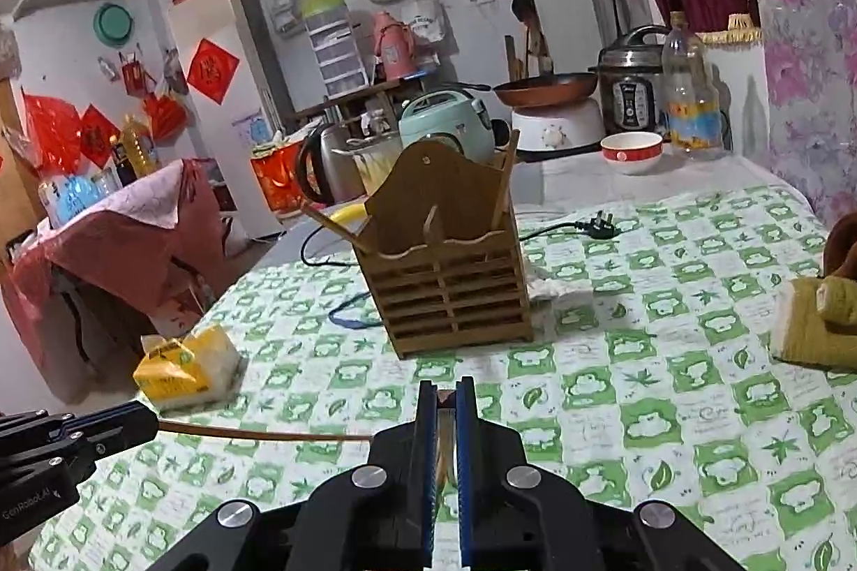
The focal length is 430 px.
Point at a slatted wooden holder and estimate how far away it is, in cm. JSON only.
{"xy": [437, 248], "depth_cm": 37.3}
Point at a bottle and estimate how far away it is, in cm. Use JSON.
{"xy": [689, 87], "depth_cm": 66.1}
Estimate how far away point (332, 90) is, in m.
2.090
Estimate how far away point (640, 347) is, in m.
0.353
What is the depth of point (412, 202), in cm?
41.4
